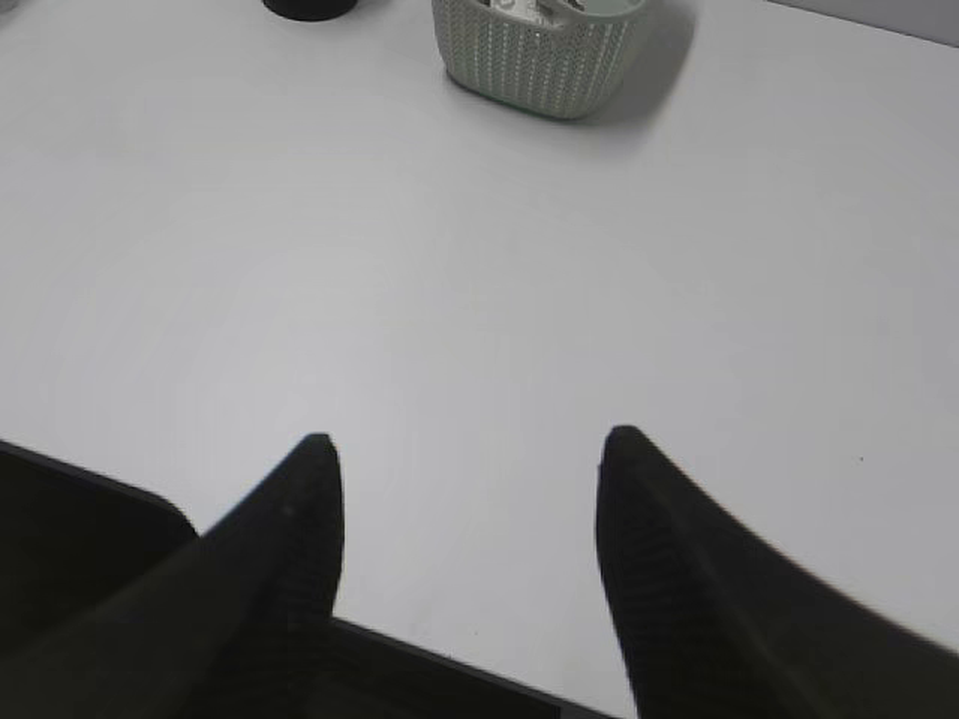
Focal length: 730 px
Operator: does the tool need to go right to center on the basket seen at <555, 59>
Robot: Yes.
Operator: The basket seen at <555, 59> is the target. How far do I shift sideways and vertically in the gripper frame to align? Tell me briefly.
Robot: It's 5.8 cm right and 3.7 cm up.
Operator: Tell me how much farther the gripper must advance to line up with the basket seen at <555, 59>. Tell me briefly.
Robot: Around 39.5 cm forward.
